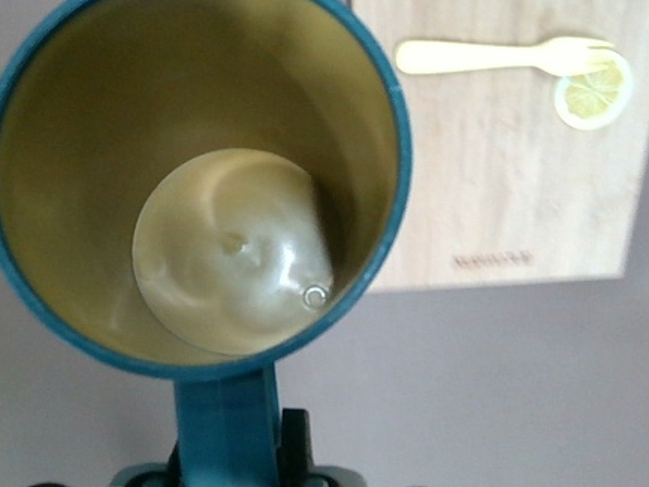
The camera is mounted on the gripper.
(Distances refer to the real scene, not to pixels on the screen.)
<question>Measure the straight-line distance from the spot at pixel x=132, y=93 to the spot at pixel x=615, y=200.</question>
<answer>about 18.5in</answer>
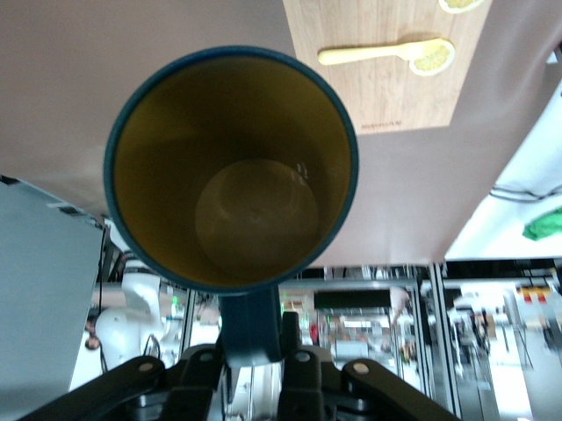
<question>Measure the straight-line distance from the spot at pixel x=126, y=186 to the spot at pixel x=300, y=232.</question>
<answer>about 3.7in</answer>
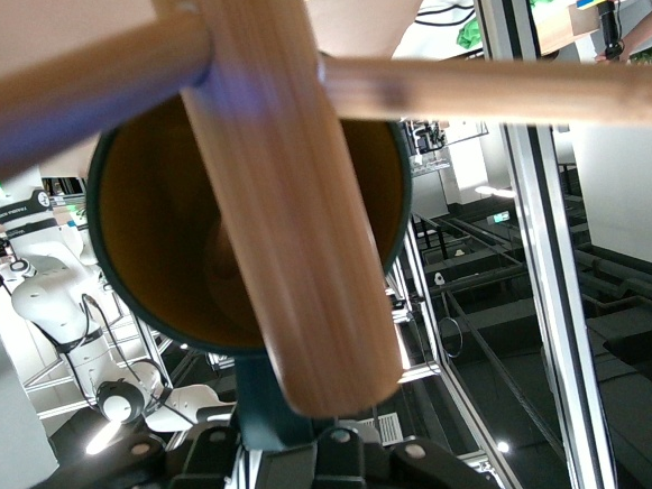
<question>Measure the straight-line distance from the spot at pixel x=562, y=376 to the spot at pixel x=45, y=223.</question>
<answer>about 44.1in</answer>
